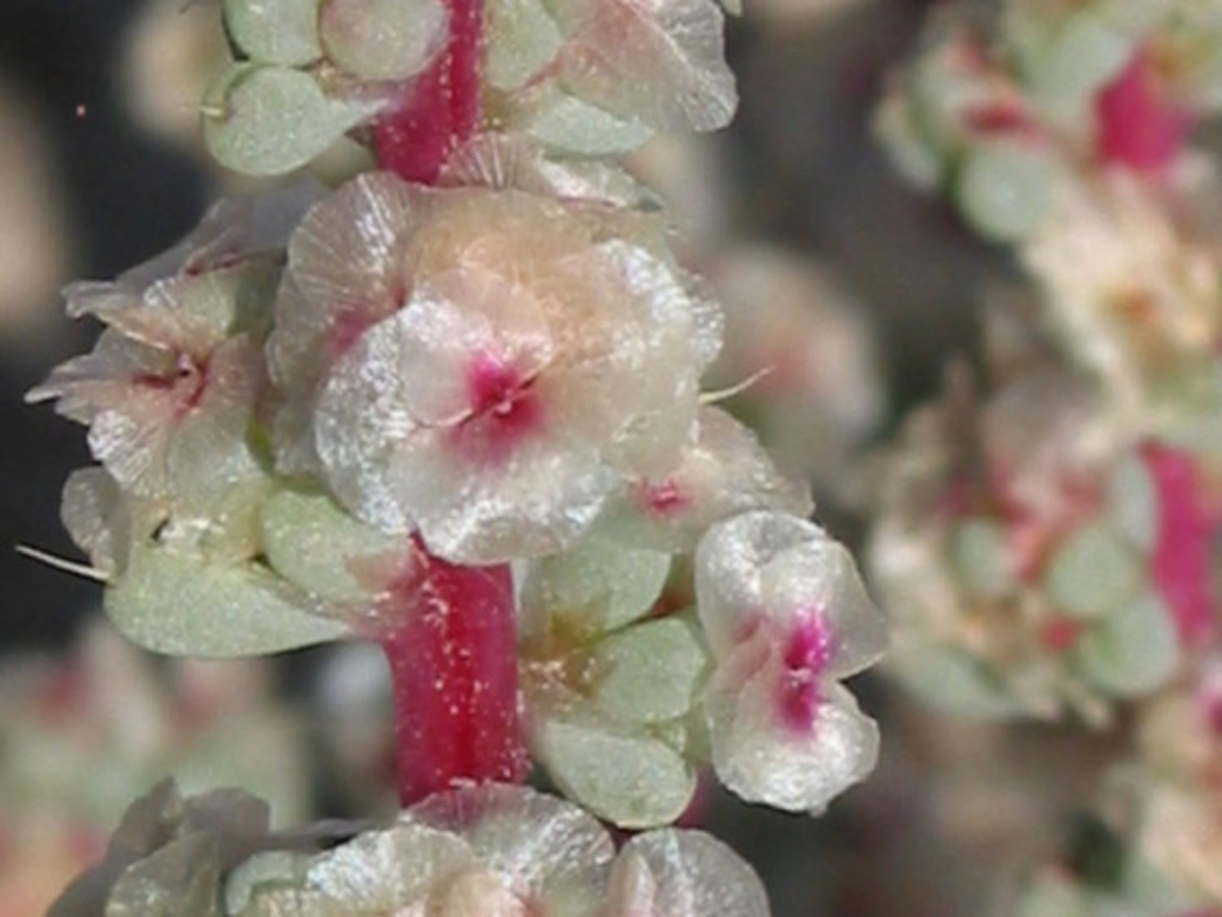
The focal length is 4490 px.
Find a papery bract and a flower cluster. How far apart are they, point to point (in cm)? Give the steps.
Papery bract: pixel (786, 659), depth ≈ 7.3 cm
Flower cluster: pixel (472, 466), depth ≈ 7.1 cm
Difference across the image ≈ 0.6 cm
Depth difference = 7.3 − 7.1 = 0.2 cm
Distance = √(difference across the image² + depth difference²) = √(0.6² + 0.2²) = 0.6 cm
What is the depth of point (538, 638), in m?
0.077
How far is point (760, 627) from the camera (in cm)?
7.3
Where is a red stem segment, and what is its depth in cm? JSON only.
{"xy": [455, 679], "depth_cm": 7.4}
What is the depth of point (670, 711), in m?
0.075
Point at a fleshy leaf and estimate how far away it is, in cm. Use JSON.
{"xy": [209, 608], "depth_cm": 7.5}
